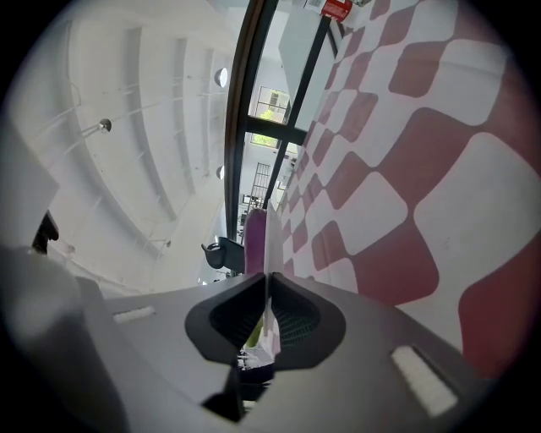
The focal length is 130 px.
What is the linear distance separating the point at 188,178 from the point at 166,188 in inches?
41.35

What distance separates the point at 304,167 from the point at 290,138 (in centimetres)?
20.2

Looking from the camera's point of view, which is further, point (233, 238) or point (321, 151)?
point (233, 238)

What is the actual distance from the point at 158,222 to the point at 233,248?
3989mm

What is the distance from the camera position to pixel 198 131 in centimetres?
374.2

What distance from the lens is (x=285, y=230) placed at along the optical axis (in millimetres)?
454

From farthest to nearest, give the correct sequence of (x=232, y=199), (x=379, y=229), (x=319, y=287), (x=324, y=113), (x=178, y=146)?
1. (x=178, y=146)
2. (x=232, y=199)
3. (x=324, y=113)
4. (x=379, y=229)
5. (x=319, y=287)

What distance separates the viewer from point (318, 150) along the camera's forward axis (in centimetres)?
29.1

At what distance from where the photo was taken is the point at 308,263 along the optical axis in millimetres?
249

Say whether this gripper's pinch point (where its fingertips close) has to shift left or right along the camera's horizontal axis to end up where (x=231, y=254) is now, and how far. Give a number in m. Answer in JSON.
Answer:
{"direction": "left", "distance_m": 0.312}

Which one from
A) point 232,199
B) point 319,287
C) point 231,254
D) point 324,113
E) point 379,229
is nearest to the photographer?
point 319,287

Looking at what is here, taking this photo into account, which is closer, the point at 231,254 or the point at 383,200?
the point at 383,200

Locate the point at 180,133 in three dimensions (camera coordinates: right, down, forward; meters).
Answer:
(-2.831, -2.537, 3.089)

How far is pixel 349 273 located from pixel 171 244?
482.9 centimetres

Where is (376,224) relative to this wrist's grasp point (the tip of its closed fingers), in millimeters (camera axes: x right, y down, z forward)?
(122, -42, 11)

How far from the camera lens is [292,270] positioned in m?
0.325

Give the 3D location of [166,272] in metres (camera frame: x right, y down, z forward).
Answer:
(-3.261, 1.815, 3.138)

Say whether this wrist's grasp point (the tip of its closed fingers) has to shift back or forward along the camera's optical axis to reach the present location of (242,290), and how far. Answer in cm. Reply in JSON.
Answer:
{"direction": "back", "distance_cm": 3.1}

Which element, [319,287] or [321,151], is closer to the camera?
[319,287]

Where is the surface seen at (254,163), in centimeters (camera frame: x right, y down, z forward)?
(-89.3, -260.9, 625.2)

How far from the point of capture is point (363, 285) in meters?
0.114

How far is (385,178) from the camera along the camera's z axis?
0.110 meters

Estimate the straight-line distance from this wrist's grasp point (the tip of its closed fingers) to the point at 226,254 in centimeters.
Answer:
99.5

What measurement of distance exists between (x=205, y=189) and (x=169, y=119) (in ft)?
9.278

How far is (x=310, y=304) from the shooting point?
6.3 centimetres

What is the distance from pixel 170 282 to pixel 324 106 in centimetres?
494.8

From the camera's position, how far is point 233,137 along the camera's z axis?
0.456 m
